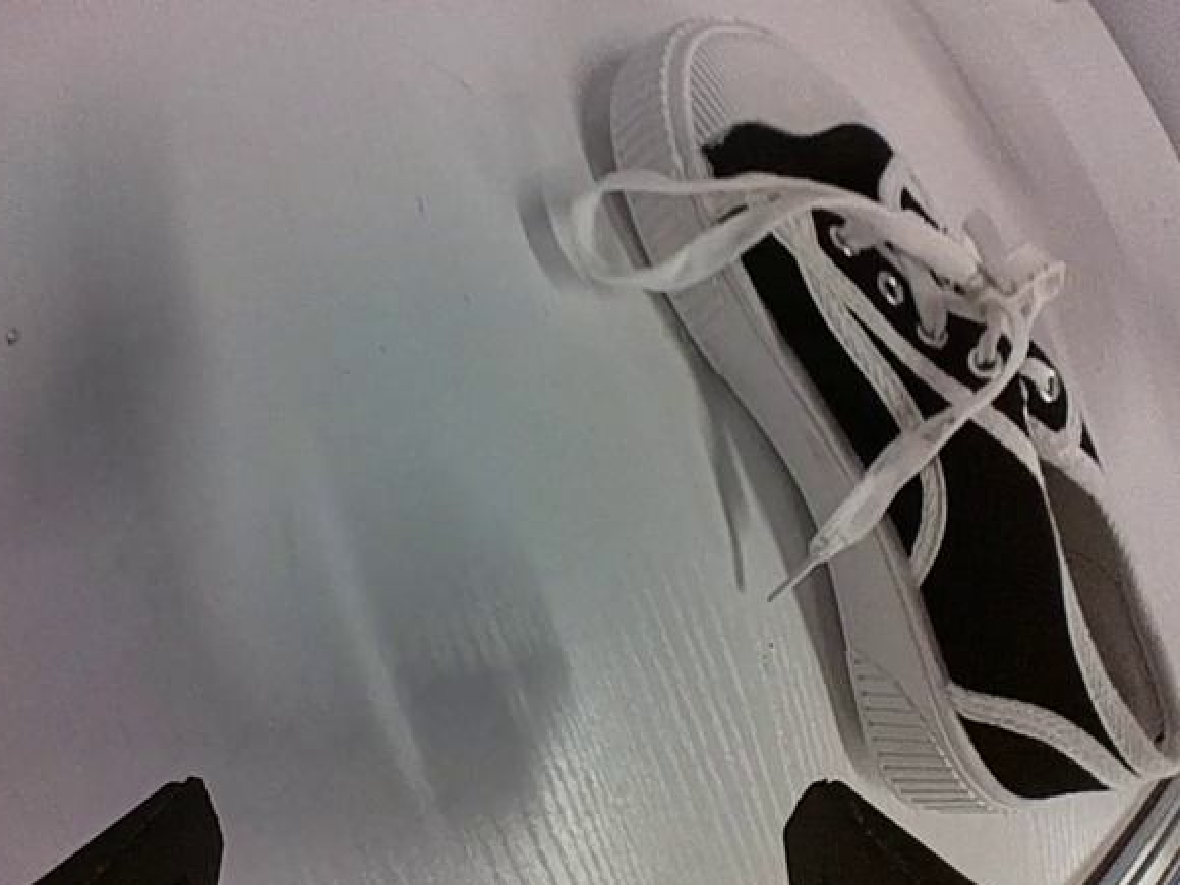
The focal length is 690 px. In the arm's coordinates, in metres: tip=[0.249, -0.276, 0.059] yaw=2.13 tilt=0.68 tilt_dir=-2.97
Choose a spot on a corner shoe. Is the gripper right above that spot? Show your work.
Corner shoe: at (869, 334)
Going straight down, the gripper lands at: (437, 746)
Gap right in the picture ~ 0.082 m
Gap up in the picture ~ 0.088 m
Picture right, in the arm's axes = (cos(yaw), sin(yaw)) = (cos(2.13), sin(2.13)) = (-0.531, 0.848)
Picture up, in the arm's axes = (-sin(yaw), cos(yaw)) = (-0.848, -0.531)
Move = gap right * picture right + gap up * picture up = 0.082 * (-0.531, 0.848) + 0.088 * (-0.848, -0.531) = (-0.118, 0.023) m
Goal = tip + move = (0.249, -0.276) + (-0.118, 0.023) = (0.131, -0.253) m
Length of the move = sqrt((-0.118)**2 + 0.023**2) = 0.120 m
Lined up (within 0.02 m)? 0.120 >= 0.02, so no
